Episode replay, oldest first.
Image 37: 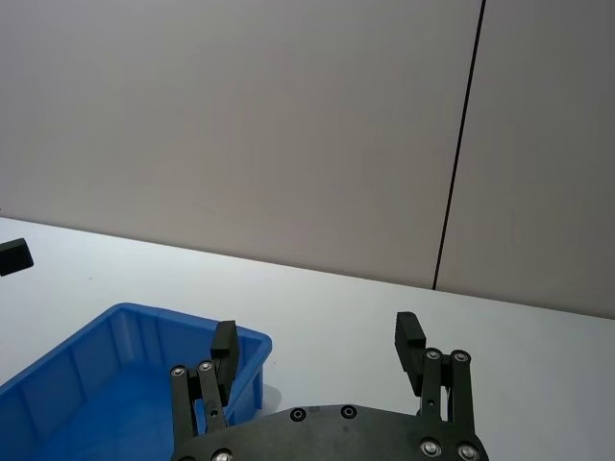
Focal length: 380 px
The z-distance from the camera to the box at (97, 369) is 14.5 inches.
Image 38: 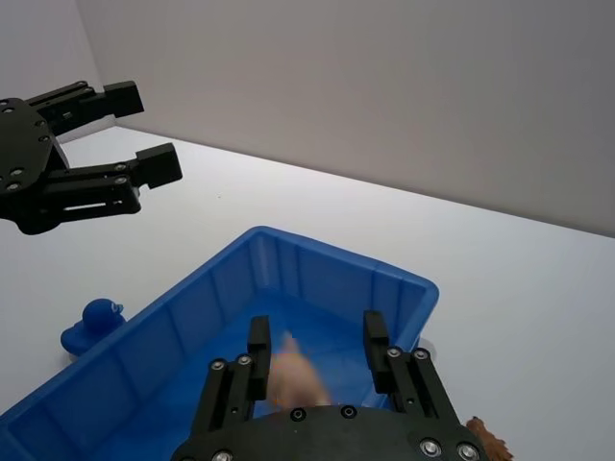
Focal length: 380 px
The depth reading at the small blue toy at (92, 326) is 12.8 inches.
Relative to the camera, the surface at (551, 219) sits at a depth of 18.5 inches.
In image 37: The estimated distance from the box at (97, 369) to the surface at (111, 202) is 15.6 inches.
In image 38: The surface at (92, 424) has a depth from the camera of 10.0 inches.
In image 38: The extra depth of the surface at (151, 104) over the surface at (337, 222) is 10.4 inches.
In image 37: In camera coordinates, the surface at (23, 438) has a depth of 12.0 inches.
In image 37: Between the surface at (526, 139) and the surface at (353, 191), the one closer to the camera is the surface at (526, 139).
